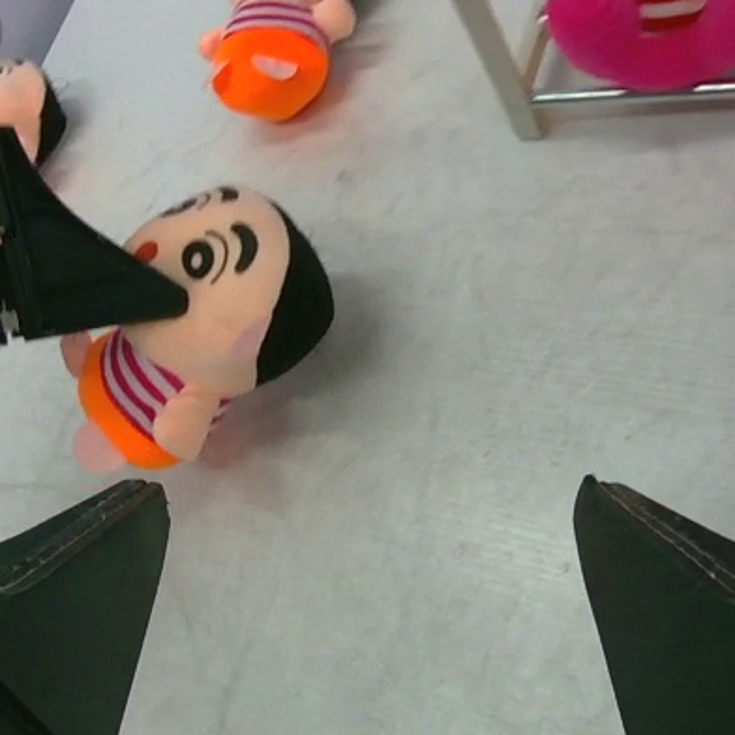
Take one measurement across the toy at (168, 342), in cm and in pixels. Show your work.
Physical size ≈ 15.6 cm
Edges: (88, 417), (294, 226)
Size in the image = √((294 - 88)² + (417 - 226)²) = 281 px
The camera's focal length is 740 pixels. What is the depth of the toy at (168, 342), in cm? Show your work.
Distance = focal length · physical size / size in the image = 740 · 15.6 / 281 = 41.1 cm
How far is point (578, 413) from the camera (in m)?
0.364
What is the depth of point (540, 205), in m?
0.421
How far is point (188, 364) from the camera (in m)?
0.384
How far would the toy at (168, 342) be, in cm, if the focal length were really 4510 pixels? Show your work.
Distance = focal length · physical size / size in the image = 4510 · 15.6 / 281 = 250.4 cm
